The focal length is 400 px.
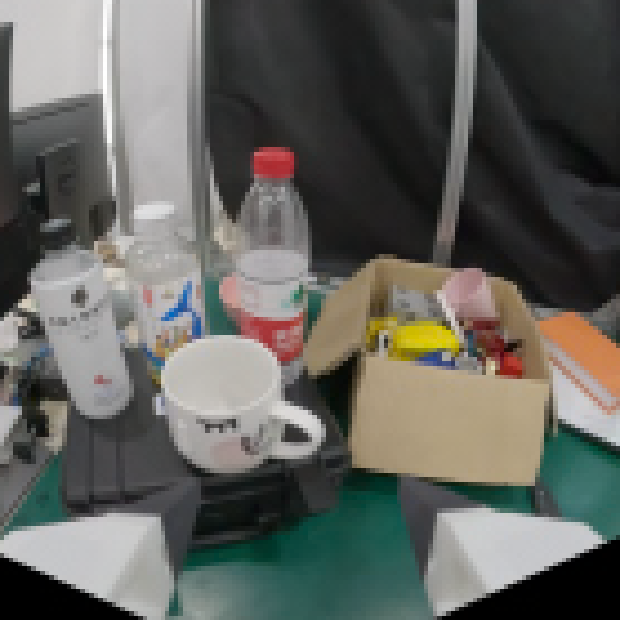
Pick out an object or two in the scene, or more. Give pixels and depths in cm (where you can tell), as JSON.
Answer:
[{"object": "black box", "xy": [194, 470], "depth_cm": 29.6}, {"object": "round white ceramic mug", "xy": [229, 403]}]

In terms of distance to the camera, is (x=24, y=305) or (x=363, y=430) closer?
(x=363, y=430)

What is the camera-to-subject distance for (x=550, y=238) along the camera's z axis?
654mm

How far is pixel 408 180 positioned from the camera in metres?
0.702

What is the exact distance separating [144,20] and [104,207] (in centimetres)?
82.4

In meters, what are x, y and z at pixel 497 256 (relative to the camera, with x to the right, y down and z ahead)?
(0.375, -0.103, 0.711)

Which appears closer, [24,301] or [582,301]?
[24,301]

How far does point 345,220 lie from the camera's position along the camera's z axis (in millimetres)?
775

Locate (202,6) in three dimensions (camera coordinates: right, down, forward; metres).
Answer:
(-0.188, -0.552, 0.528)

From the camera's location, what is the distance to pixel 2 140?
0.340 m

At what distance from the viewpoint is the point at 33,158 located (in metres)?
0.450

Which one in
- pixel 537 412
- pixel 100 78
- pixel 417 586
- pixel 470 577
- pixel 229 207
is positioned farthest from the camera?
pixel 100 78

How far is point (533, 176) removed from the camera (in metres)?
0.589

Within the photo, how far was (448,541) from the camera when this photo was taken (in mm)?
84

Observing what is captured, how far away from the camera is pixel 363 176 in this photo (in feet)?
2.364

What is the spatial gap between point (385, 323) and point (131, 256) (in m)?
0.378

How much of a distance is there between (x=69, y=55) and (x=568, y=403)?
1769mm

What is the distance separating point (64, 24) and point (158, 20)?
421 mm
